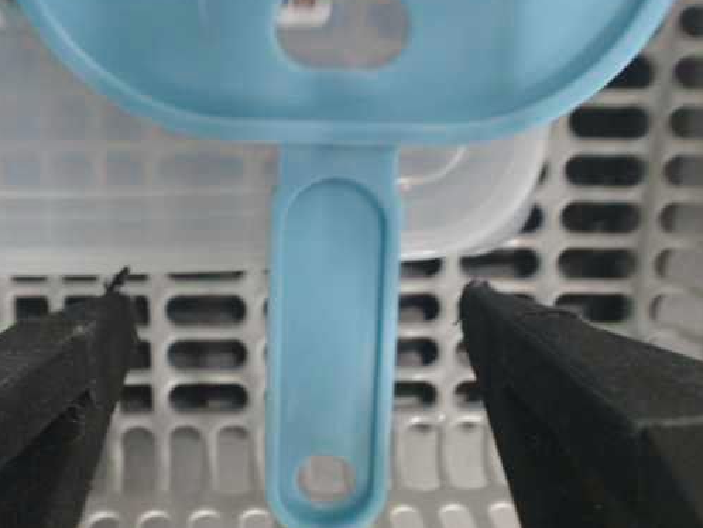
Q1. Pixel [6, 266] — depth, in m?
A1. About 0.183 meters.

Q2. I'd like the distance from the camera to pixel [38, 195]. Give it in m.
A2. About 0.182 meters.

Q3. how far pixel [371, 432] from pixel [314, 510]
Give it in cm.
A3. About 2.2 centimeters.

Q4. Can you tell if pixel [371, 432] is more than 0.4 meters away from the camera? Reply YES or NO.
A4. NO.

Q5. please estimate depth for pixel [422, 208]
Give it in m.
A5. About 0.183 meters.

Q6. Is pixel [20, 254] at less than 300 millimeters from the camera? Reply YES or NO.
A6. YES.

